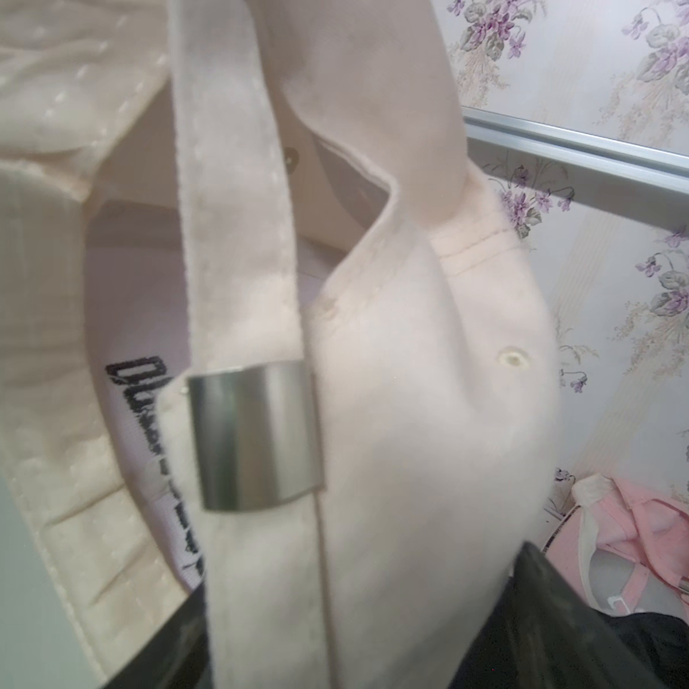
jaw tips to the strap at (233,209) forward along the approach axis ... 0.01 metres
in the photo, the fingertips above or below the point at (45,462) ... below
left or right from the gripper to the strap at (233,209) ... left
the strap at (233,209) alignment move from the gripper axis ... left: 0.03 metres and up: 0.08 metres
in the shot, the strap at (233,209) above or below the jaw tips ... above
